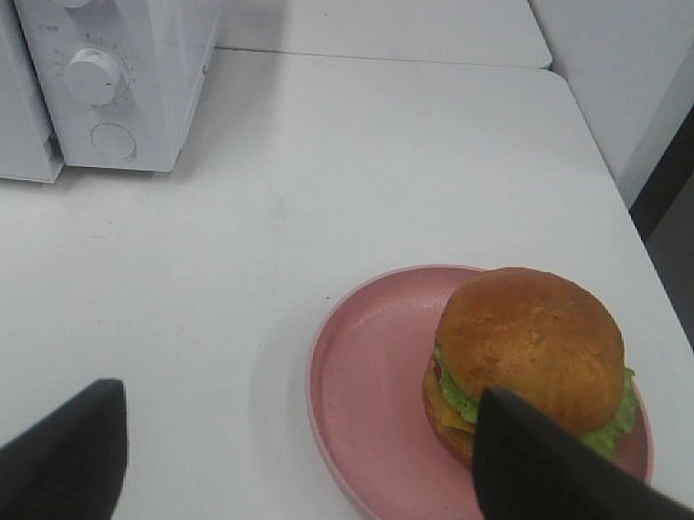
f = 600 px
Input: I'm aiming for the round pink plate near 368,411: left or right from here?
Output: right
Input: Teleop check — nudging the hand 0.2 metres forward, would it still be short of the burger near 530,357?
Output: no
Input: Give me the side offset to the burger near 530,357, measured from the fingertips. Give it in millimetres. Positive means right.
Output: +117
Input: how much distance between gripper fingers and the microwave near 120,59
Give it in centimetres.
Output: 38.9
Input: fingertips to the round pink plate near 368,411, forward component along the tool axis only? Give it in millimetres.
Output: 226
